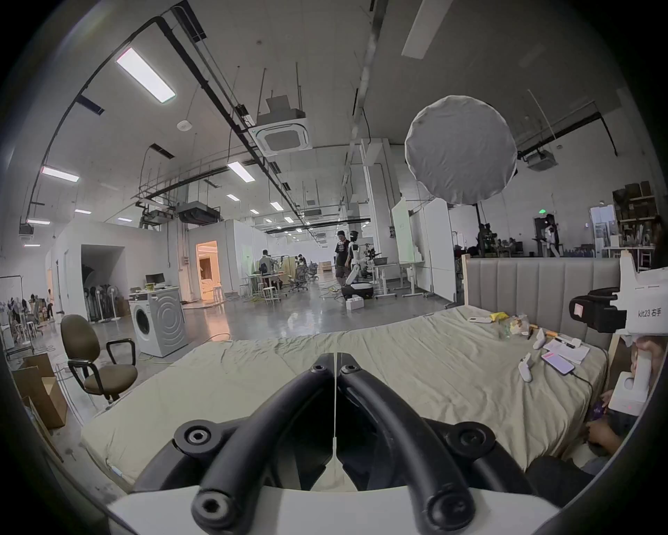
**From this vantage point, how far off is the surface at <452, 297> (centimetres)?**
280.1 cm

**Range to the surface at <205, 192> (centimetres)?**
627.5 cm

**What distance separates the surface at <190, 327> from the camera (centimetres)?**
330.1 cm

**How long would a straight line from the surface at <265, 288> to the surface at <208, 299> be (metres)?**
2.809 m

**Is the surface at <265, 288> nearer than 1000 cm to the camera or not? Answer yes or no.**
yes

